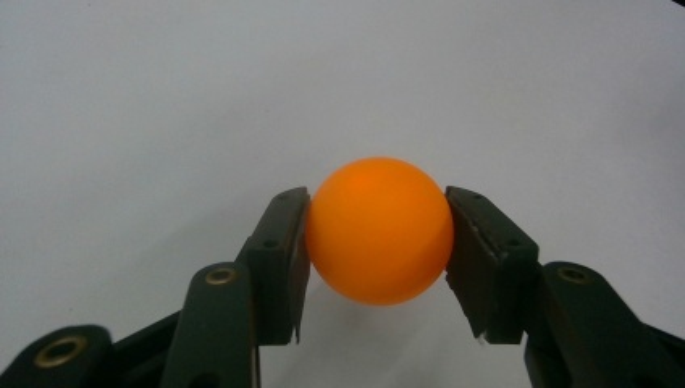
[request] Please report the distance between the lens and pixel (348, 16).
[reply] Close to 0.234 m.
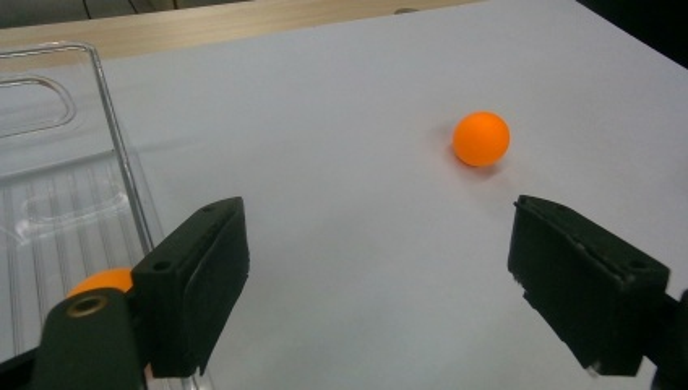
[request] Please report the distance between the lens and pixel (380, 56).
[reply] Close to 0.332 m.
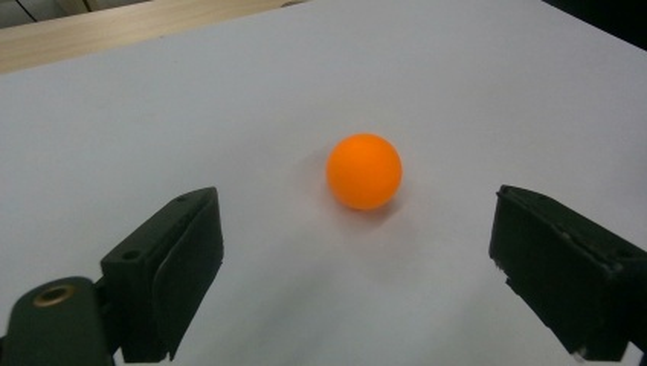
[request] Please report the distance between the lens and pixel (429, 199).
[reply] Close to 0.191 m.
